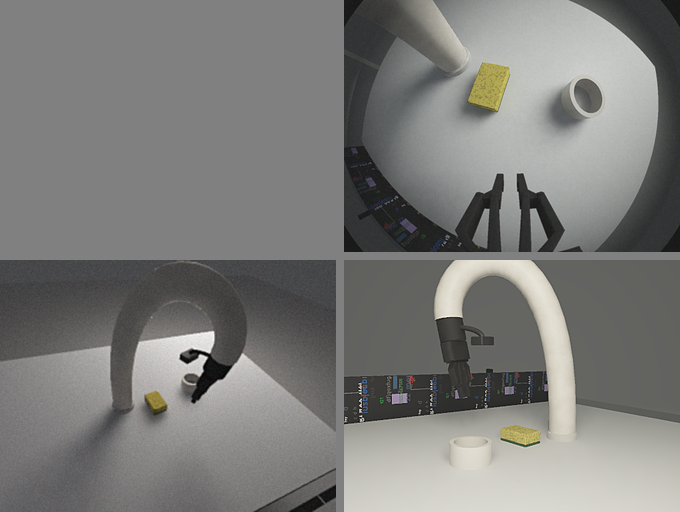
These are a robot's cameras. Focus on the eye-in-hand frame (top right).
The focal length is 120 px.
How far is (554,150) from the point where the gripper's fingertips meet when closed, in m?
0.152

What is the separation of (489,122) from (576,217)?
0.364 metres

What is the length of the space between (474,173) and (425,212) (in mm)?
277

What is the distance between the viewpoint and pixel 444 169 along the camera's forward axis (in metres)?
0.264

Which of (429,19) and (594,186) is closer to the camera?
(429,19)

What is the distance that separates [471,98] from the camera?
0.232 meters

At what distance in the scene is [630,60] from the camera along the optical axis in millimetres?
256

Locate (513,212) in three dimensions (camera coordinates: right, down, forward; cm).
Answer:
(0.3, 21.9, 25.5)

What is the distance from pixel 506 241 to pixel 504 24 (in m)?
0.663

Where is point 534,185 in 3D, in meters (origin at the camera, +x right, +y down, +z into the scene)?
(0.052, 0.138, 0.257)

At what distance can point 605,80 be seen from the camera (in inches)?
10.16

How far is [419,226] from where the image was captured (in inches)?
9.05

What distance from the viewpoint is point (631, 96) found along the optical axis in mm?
253

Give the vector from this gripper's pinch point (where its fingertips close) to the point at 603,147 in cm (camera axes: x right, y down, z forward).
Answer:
(24.4, -0.9, 11.0)

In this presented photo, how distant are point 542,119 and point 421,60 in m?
0.417

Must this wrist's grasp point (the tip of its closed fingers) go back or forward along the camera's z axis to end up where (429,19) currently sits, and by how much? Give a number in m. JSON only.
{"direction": "back", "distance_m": 0.049}

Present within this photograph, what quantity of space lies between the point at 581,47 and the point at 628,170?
0.415 meters

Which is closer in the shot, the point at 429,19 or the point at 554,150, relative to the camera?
the point at 429,19

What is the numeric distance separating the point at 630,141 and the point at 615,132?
0.092 metres

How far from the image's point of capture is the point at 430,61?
0.907 ft

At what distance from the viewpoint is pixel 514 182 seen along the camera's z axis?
258 mm

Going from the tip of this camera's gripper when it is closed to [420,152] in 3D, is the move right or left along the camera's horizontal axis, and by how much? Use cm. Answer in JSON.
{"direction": "left", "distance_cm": 25.6}

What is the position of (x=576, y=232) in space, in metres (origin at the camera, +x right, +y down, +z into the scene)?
(0.208, 0.348, 0.245)

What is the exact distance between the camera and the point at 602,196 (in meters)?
0.248
